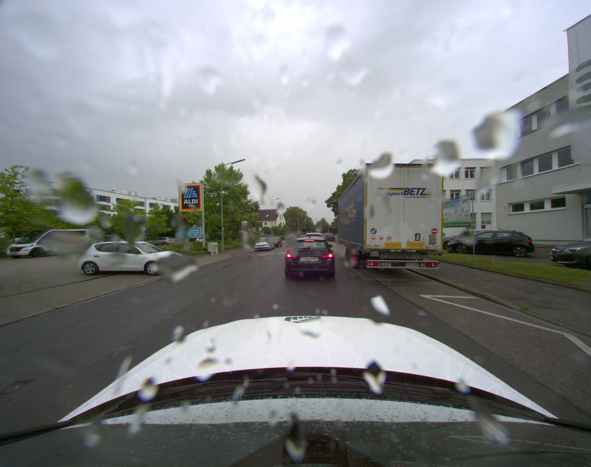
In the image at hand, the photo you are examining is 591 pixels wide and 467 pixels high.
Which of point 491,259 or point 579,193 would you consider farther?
point 579,193

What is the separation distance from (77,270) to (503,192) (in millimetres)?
32499

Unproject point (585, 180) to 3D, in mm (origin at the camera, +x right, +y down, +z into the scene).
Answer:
(19895, -3608, 14766)

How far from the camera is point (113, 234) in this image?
198 ft

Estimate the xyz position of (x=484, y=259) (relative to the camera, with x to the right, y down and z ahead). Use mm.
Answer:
(9205, 1251, 10595)

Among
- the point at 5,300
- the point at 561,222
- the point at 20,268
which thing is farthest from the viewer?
the point at 561,222

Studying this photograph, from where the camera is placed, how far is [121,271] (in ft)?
33.0

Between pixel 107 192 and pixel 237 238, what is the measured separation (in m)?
79.3

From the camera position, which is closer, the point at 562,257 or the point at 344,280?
the point at 344,280

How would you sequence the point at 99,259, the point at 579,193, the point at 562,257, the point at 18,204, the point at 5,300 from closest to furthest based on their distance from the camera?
the point at 5,300 < the point at 562,257 < the point at 99,259 < the point at 579,193 < the point at 18,204

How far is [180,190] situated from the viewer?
65.4 ft

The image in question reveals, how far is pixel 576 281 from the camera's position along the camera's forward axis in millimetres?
5606

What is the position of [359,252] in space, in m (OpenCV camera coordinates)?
(2.55, 0.74, 8.83)

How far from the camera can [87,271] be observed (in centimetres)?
977

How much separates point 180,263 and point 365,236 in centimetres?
846

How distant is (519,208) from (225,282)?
28.0 metres

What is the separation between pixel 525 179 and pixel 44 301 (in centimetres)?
3010

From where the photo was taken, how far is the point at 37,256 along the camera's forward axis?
21156 mm

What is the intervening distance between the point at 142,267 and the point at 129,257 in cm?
70

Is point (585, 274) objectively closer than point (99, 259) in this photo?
Yes

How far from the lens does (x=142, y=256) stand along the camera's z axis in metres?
9.88

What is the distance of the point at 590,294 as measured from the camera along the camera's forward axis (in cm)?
494

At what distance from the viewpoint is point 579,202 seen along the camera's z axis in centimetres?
1516
